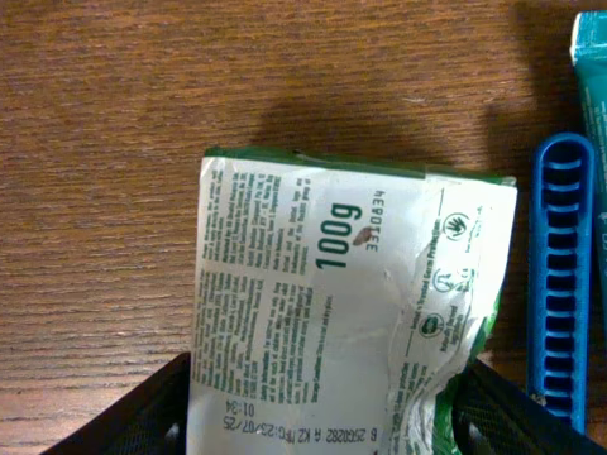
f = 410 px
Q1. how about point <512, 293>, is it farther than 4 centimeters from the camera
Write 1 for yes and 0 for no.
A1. 1

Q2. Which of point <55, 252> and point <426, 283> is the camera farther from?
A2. point <55, 252>

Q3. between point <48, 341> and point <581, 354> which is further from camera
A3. point <48, 341>

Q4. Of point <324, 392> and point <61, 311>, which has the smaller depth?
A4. point <324, 392>

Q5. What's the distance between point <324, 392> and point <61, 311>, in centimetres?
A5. 7.7

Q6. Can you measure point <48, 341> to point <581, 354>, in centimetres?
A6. 12.7

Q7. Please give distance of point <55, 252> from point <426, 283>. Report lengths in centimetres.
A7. 9.2

